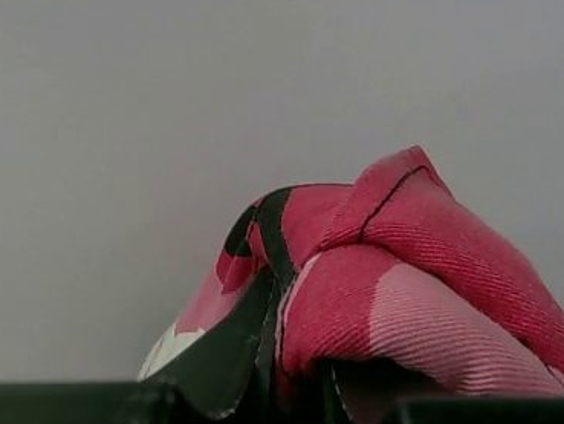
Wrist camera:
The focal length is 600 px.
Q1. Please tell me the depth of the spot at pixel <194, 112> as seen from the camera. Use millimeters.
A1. Around 283 mm.

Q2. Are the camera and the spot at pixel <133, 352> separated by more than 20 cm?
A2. Yes

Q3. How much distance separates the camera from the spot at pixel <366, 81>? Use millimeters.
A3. I'd estimate 310 mm.

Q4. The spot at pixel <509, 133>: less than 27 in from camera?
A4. Yes

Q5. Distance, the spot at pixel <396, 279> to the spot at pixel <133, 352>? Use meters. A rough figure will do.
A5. That's roughly 0.25 m.

